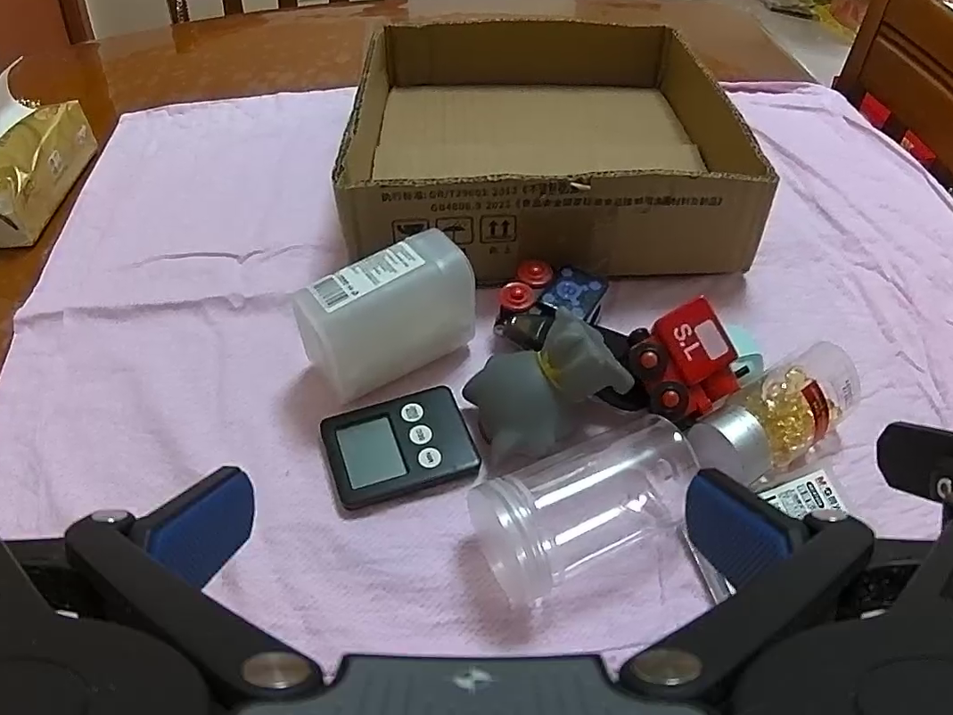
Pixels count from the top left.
The real width of the black timer is roughly 6.8cm.
Of the black timer and the cardboard box @ [590, 145], the one in front from the camera's view is the black timer.
